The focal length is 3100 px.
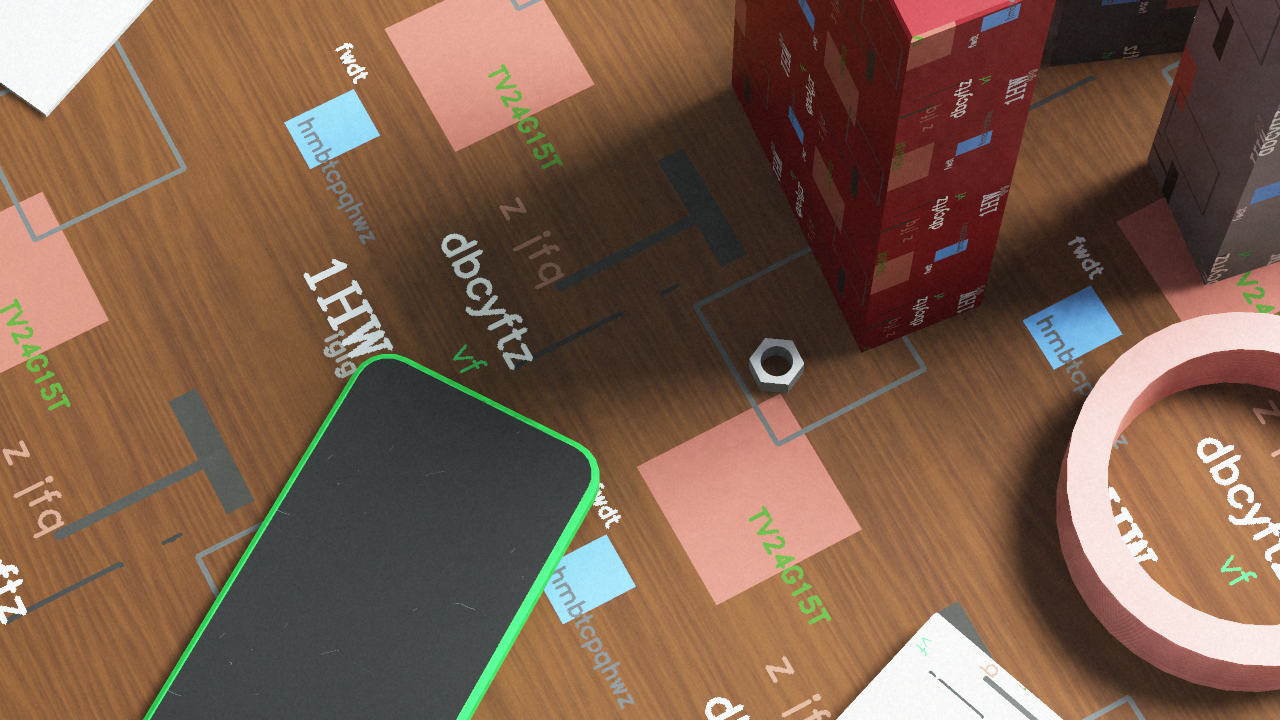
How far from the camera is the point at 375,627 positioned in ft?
2.644

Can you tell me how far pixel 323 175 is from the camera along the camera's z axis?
0.864 m

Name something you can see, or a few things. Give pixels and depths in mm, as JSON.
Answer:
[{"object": "nut", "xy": [776, 350], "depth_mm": 839}]

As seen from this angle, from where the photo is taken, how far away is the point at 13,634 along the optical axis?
0.814m

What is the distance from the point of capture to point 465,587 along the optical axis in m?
0.810

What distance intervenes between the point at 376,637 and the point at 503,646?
1.30 inches

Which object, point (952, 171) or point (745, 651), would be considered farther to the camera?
point (745, 651)

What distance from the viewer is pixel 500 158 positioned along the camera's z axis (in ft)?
2.840

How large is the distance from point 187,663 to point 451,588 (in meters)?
0.071

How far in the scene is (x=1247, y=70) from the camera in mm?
761

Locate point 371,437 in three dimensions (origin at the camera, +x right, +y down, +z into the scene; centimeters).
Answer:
(-7.2, 2.1, 82.6)

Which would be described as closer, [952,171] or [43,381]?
[952,171]

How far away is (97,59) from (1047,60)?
26.9 centimetres

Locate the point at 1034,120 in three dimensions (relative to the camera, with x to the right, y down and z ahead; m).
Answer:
(0.111, -0.067, 0.869)

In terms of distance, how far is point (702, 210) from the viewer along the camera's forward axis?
2.819ft

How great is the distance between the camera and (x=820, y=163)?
0.803 m

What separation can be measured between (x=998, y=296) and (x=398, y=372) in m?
0.165
